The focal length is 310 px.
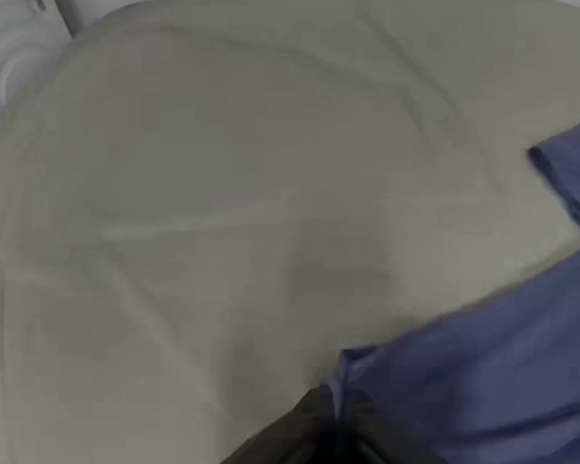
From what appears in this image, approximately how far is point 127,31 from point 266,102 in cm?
51.3

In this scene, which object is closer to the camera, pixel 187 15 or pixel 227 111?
pixel 227 111

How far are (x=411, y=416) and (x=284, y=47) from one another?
0.316m

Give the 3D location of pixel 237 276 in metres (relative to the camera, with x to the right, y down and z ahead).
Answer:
(-0.025, 0.021, 0.148)

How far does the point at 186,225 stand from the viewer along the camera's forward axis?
0.562 ft

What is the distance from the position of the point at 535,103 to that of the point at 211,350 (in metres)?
0.288

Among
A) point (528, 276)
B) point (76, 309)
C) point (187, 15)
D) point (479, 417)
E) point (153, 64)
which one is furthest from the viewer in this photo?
point (187, 15)

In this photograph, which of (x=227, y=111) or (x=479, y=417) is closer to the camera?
(x=479, y=417)

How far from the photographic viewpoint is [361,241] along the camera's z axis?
0.476 ft

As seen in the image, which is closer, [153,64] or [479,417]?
[479,417]

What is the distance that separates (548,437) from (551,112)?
9.27 inches

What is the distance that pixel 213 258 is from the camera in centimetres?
15.6

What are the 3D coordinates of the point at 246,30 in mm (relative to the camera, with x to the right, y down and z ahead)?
(-59, -243, 331)

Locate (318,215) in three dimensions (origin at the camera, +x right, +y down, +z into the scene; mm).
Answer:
(14, -8, 158)

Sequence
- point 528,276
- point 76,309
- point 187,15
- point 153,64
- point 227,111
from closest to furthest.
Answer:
1. point 528,276
2. point 76,309
3. point 227,111
4. point 153,64
5. point 187,15

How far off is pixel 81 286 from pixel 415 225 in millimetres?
193

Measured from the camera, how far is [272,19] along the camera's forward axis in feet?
1.139

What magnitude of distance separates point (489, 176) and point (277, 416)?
16.6 cm

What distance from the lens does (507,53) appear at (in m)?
0.242

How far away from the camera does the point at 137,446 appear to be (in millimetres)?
111

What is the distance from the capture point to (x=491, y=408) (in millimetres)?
98

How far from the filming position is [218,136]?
0.690 feet

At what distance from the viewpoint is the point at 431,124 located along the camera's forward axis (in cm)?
18.3
